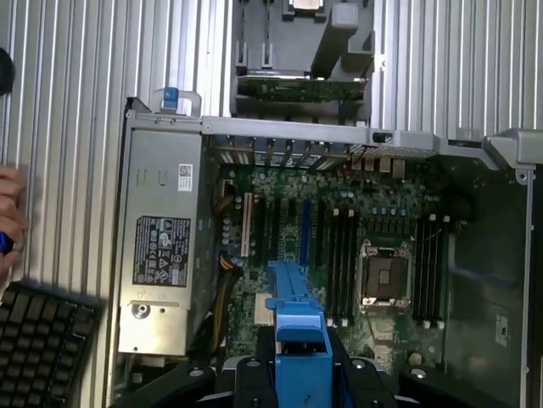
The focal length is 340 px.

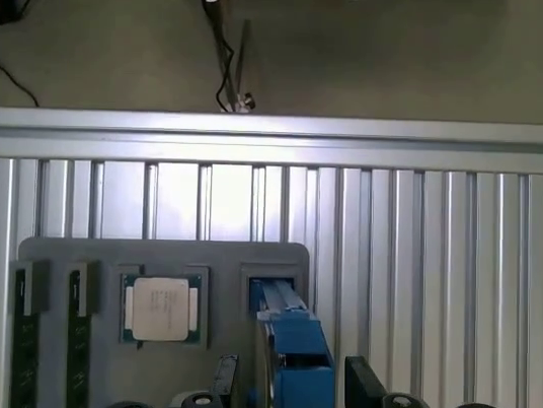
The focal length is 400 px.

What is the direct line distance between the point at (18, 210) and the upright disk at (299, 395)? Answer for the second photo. roughly 25.3 centimetres
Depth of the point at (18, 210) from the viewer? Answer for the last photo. I'd say 28.1 centimetres.
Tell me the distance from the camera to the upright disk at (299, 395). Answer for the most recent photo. Roughly 12.7 centimetres.
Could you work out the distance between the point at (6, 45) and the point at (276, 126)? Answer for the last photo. They're about 116.8 centimetres apart.
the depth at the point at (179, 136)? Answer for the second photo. About 29.2 centimetres from the camera.
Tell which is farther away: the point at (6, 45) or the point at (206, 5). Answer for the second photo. The point at (6, 45) is the more distant one.
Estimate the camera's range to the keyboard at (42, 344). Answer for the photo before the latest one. About 43.2 centimetres.
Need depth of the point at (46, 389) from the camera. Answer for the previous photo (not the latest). The point at (46, 389) sits about 43.3 centimetres away.
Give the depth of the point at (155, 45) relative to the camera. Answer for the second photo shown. Its depth is about 113.2 centimetres.
